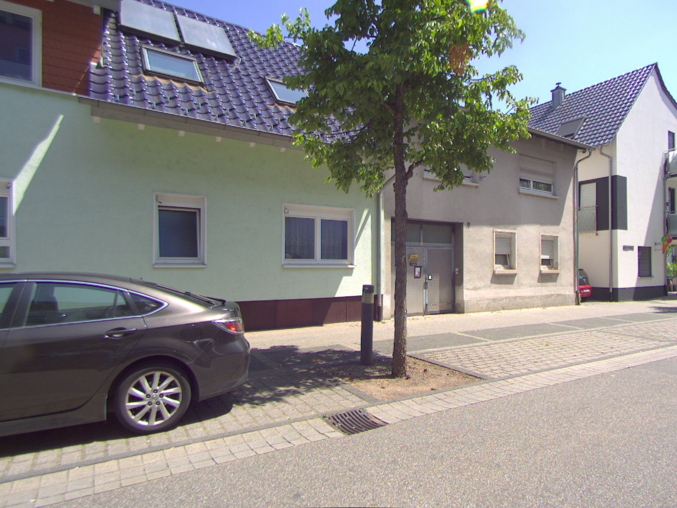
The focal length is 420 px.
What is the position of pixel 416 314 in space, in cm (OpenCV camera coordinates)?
(228, 171, 1205)

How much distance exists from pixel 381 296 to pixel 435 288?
238 centimetres

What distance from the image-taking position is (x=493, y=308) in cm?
1359

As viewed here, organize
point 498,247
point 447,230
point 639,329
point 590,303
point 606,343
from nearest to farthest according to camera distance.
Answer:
1. point 606,343
2. point 639,329
3. point 447,230
4. point 498,247
5. point 590,303

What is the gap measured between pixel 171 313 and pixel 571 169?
16.8 metres

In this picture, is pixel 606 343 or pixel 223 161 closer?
pixel 606 343

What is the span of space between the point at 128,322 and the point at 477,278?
11525 mm

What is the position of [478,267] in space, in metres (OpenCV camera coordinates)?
(4.57, 0.41, 13.41)

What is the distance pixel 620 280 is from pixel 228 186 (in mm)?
17691

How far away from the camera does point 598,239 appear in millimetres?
18352

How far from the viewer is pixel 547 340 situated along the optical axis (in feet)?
27.2

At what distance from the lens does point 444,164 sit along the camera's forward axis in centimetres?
748

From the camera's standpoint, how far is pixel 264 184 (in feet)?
31.5

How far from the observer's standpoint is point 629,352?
7.16 m

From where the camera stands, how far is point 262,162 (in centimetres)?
962

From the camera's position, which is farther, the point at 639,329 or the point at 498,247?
the point at 498,247

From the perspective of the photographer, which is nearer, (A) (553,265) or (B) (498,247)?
(B) (498,247)

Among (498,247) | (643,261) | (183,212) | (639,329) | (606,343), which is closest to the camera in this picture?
(606,343)

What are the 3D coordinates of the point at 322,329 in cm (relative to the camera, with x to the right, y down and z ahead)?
(-37, 164, 947)

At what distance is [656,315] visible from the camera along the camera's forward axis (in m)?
12.1

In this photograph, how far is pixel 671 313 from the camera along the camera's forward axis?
12.6 metres

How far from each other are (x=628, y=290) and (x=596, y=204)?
13.2ft

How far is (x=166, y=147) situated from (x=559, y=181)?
555 inches
